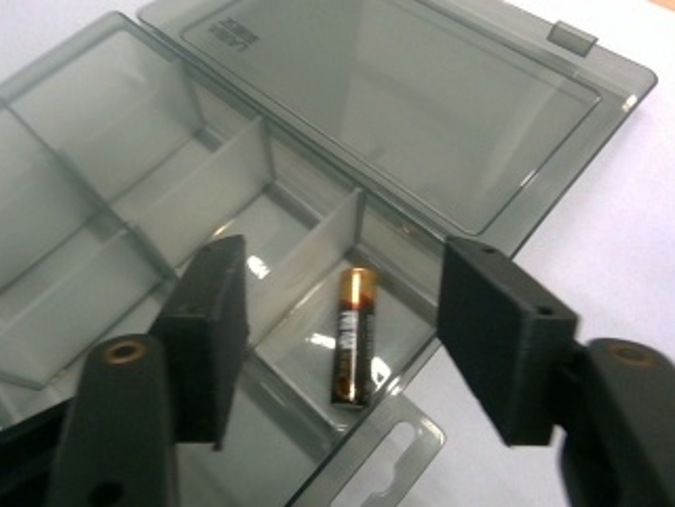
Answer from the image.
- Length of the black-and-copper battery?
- approximately 0.051 meters
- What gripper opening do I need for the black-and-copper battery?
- approximately 0.012 meters
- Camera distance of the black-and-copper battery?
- approximately 0.160 meters
